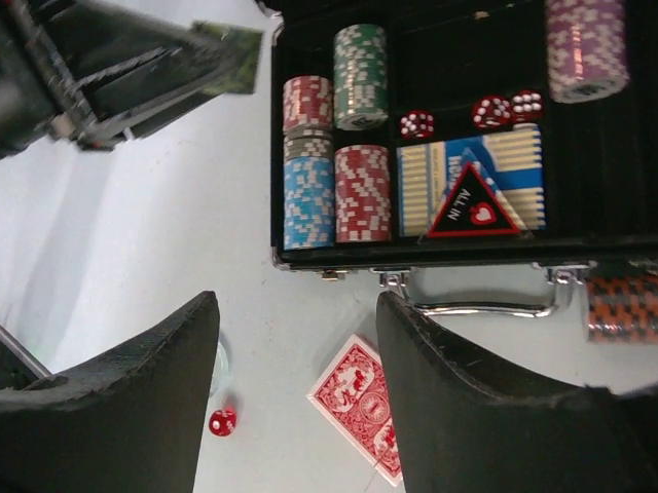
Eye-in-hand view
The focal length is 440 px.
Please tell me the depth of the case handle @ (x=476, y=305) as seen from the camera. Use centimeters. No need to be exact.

31 centimeters

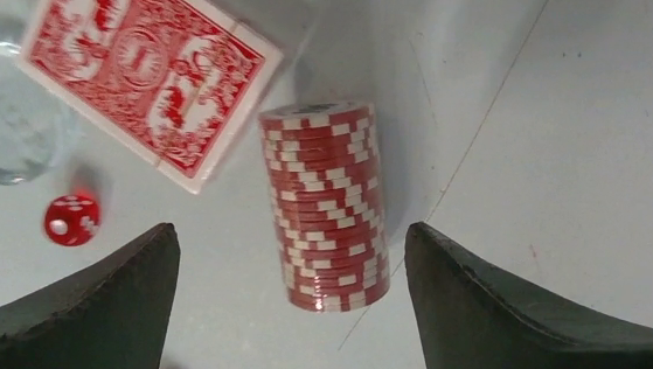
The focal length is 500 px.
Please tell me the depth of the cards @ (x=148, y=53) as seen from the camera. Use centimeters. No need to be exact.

18 centimeters

